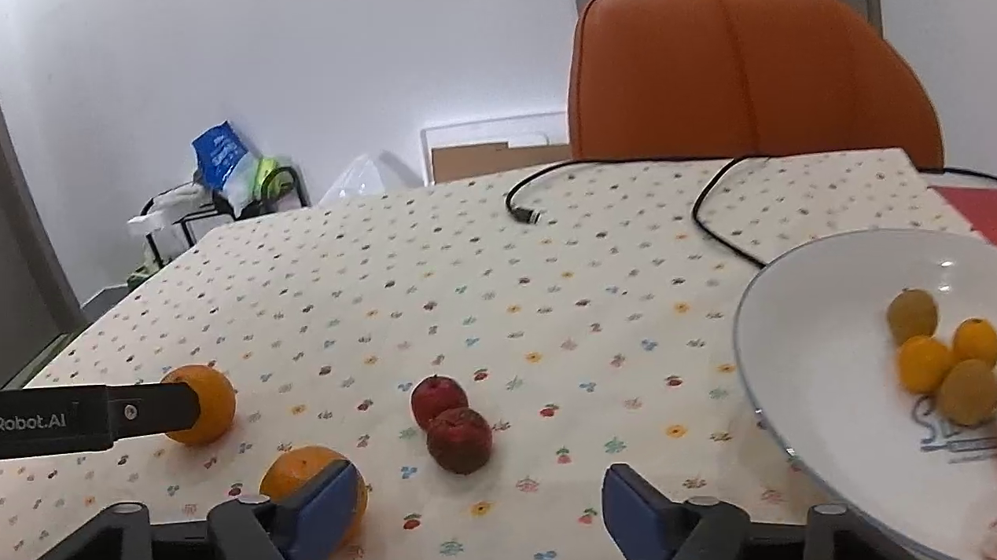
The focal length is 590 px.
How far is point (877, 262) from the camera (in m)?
0.237
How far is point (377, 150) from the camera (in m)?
1.815
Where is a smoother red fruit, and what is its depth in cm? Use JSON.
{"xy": [432, 396], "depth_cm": 24.4}
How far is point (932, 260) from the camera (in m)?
0.227
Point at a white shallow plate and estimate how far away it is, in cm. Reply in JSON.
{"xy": [813, 342], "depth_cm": 22.2}
